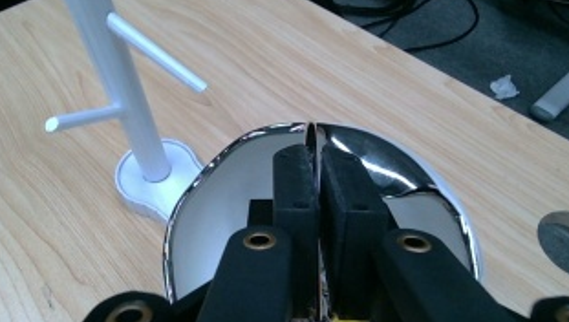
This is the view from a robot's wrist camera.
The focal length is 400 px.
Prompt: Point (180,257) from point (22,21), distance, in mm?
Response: 387

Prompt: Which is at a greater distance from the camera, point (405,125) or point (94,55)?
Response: point (405,125)

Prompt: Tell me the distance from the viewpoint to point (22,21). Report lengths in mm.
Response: 420

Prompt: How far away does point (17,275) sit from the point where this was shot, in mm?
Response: 252

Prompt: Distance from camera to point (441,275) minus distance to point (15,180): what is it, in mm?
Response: -233

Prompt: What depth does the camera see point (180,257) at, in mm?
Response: 176

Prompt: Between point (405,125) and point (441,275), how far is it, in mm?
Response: 274

